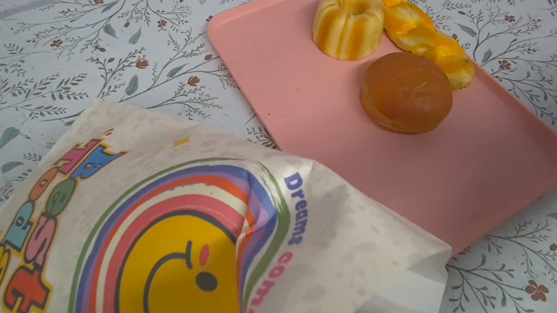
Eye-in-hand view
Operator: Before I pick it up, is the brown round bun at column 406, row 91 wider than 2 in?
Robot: yes
